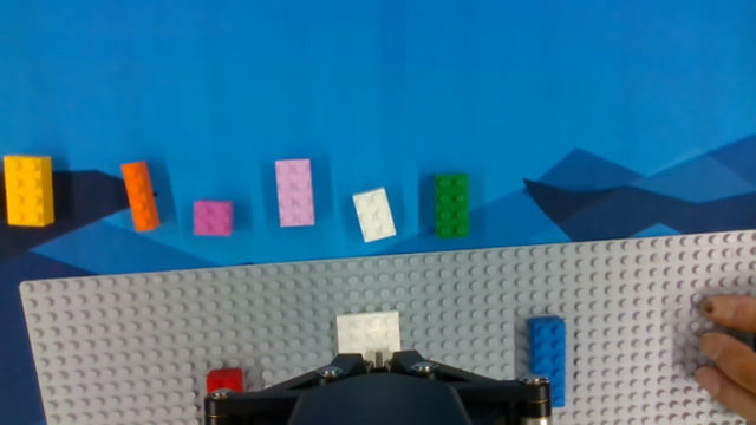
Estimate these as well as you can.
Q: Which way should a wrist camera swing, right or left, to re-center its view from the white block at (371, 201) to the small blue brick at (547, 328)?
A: Right
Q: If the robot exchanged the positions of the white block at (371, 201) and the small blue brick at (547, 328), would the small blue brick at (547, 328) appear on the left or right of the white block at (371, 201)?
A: Left
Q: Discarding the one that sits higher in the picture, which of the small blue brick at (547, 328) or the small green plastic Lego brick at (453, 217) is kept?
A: The small blue brick
